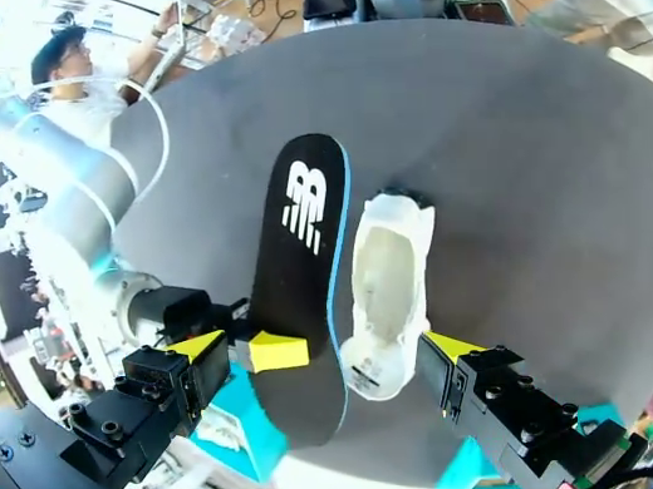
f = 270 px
Question: Give an estimate of the distance between point (216, 168) and point (161, 64). Use m.
Answer: Approximately 0.812 meters.

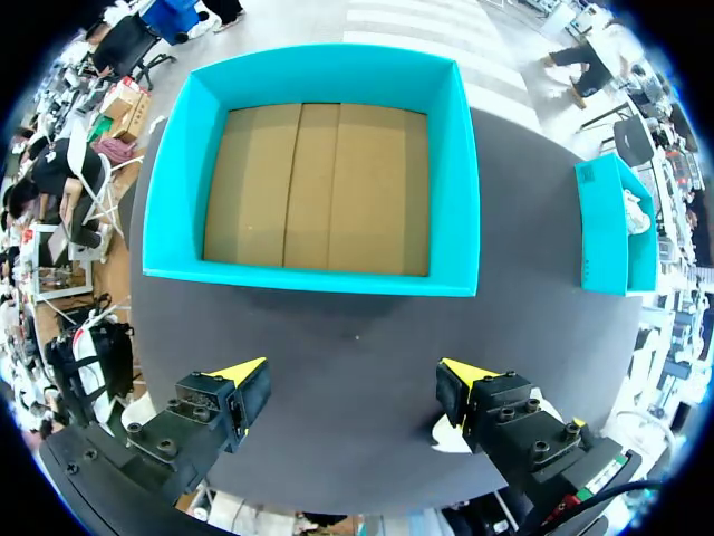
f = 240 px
Question: Give an estimate of the distance between point (233, 255) and point (304, 125). Use m.
Answer: Approximately 0.236 meters.

